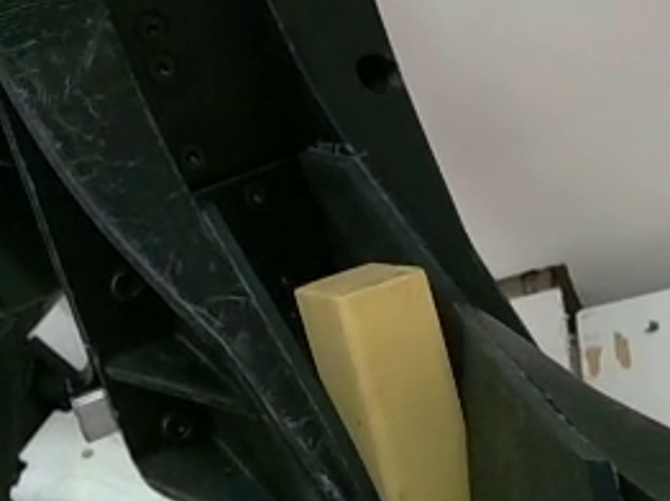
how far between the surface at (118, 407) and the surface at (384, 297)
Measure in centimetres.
approx. 7.8 cm
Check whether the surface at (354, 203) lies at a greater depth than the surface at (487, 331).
yes
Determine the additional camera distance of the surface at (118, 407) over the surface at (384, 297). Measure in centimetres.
approx. 5.7 cm
